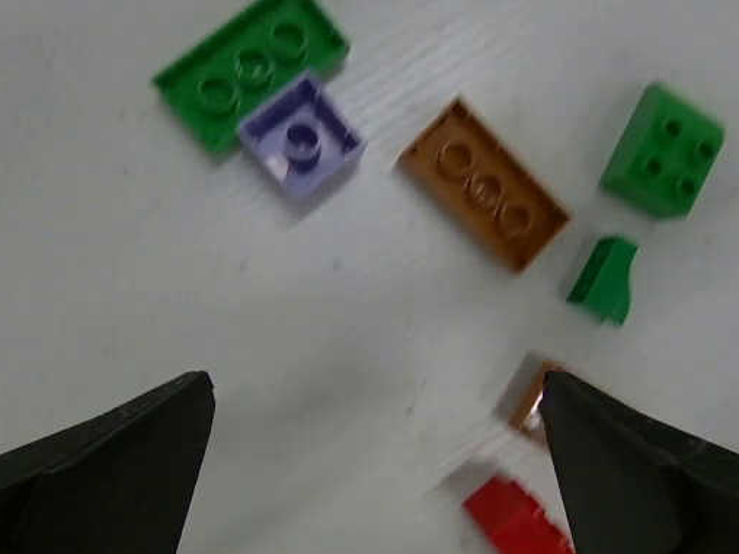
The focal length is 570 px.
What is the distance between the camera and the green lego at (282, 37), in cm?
20.2 cm
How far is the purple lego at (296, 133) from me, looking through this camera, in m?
0.195 m
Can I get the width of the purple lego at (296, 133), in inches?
1.2 in
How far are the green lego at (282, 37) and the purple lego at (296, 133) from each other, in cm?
3.8 cm
